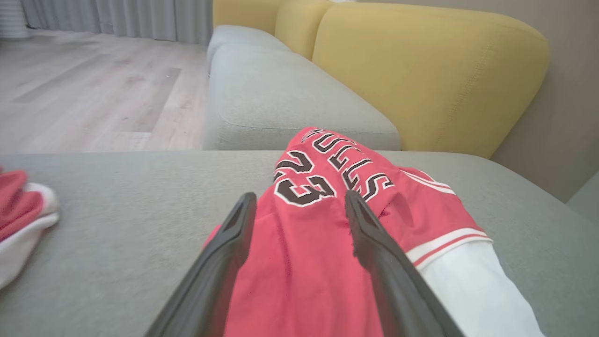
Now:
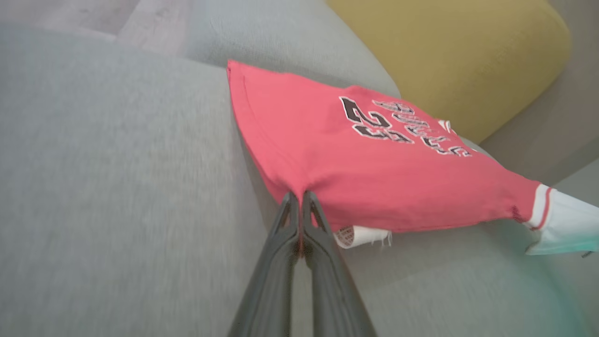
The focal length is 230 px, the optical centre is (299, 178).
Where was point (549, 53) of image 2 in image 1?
[525, 58]
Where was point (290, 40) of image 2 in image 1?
[284, 110]
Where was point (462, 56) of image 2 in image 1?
[441, 83]
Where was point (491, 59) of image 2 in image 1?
[468, 79]
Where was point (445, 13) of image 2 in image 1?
[417, 51]
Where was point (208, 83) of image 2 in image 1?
[213, 166]
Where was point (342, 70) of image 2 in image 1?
[334, 122]
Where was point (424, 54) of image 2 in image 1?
[408, 89]
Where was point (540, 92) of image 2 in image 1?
[535, 92]
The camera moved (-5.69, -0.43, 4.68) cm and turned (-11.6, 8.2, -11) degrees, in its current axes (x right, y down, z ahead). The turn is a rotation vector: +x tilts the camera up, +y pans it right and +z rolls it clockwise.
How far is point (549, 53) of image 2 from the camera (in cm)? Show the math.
In image 1: (525, 58)
Lens distortion: too large to triangulate
Estimated depth: about 50.9 cm
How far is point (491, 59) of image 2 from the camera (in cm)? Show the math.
In image 1: (468, 79)
Lens distortion: too large to triangulate
Estimated depth: about 52.2 cm
